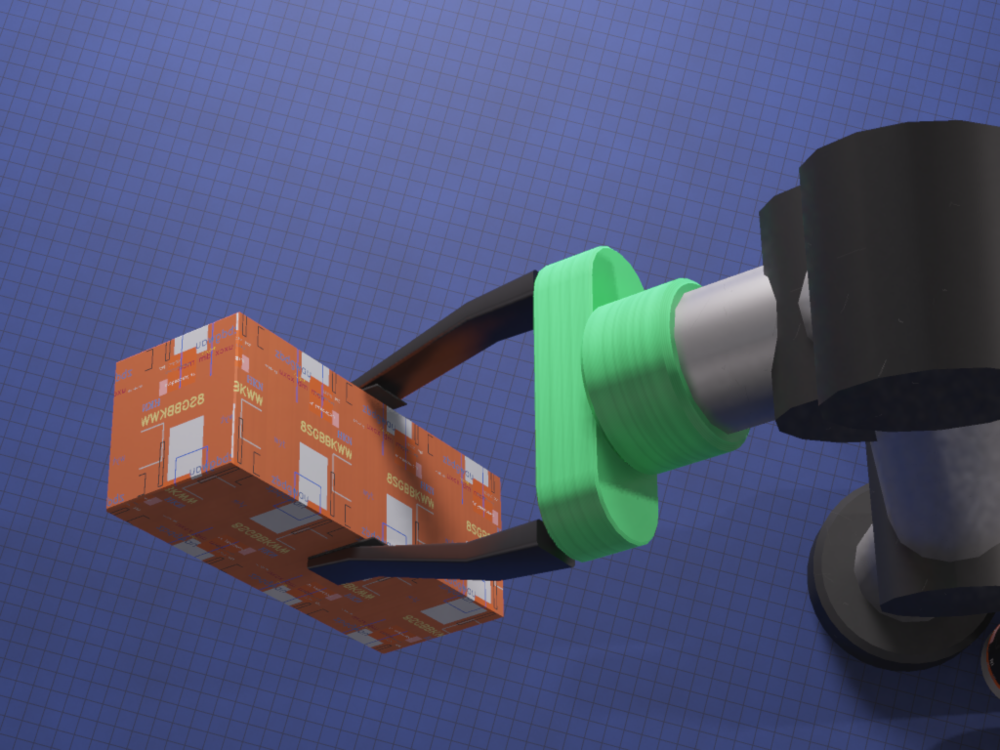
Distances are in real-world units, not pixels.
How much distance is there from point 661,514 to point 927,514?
31.2 centimetres

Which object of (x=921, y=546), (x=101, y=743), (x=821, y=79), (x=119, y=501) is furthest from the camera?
(x=821, y=79)

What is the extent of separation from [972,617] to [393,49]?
0.472 metres

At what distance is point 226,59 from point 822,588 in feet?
1.540

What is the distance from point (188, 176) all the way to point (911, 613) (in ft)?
1.628

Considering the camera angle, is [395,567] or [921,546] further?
[921,546]

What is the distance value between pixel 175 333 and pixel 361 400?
1.082ft

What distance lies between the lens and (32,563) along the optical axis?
1315mm

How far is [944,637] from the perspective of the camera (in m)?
1.271

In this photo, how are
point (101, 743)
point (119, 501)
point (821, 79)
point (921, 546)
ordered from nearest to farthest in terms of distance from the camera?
point (119, 501), point (921, 546), point (101, 743), point (821, 79)

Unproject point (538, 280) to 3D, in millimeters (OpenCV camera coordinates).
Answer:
(16, -40, 1001)

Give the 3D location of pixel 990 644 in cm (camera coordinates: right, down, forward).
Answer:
(26.6, 14.6, 128.0)

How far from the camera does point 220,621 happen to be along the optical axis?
1307mm

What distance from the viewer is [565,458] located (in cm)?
95.0

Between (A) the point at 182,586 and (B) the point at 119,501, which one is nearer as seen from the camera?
(B) the point at 119,501

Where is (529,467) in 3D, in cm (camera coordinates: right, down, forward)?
(1.7, 5.2, 133.2)

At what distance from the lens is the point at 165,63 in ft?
4.596

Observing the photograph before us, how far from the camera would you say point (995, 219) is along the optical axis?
0.777m

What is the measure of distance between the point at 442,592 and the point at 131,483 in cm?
16.0

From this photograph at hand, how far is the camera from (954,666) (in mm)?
1301

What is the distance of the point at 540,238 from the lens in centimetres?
137.1

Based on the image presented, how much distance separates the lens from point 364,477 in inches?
40.68
